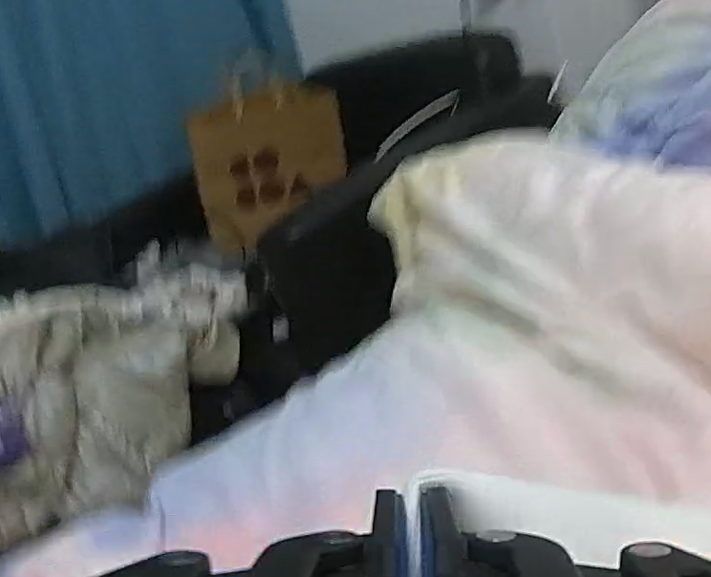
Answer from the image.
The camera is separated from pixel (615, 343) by 41.7 cm.
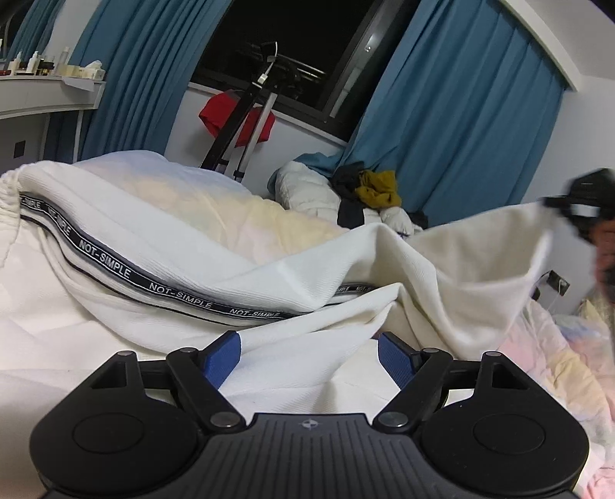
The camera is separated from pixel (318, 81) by 162.3 cm.
